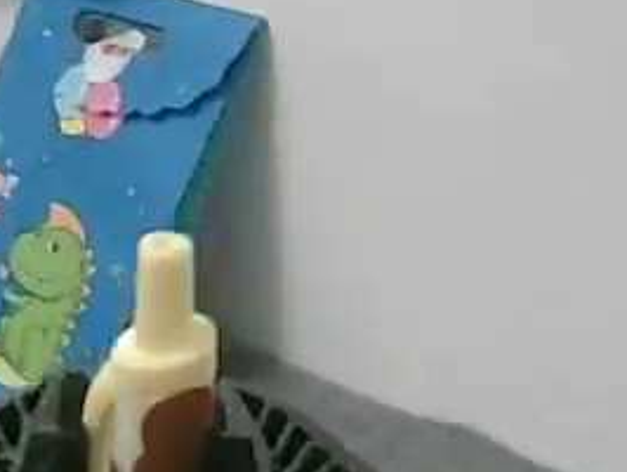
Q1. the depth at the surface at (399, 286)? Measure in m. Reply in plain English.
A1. In this image, the depth of the surface at (399, 286) is roughly 0.585 m.

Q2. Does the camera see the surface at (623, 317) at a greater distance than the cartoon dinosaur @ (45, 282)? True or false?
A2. False.

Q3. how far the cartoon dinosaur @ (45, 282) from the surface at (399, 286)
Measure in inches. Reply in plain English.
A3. A straight line from the cartoon dinosaur @ (45, 282) to the surface at (399, 286) would be 8.0 in long.

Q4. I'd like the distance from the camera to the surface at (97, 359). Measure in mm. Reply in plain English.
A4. The camera is separated from the surface at (97, 359) by 580 mm.

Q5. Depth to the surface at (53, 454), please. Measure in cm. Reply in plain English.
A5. The estimated depth of the surface at (53, 454) from the camera is 11.2 cm.

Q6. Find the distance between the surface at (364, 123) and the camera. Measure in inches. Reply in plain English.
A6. The surface at (364, 123) appears at a camera distance of 22.2 in.

